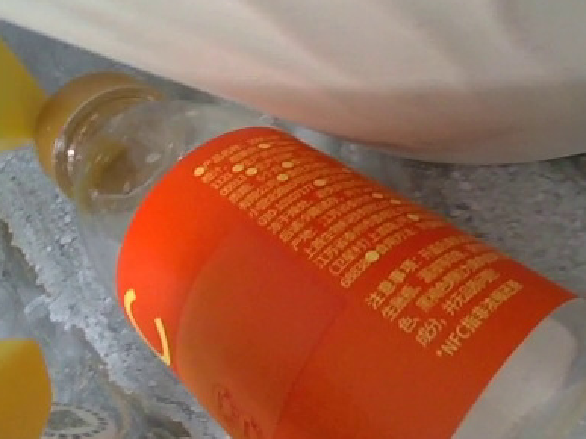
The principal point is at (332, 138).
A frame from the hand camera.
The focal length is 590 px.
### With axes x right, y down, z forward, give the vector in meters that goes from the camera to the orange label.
[-0.001, 0.027, 0.093]

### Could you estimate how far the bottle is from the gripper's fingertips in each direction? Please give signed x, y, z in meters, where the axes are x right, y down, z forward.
[0.005, -0.004, -0.006]

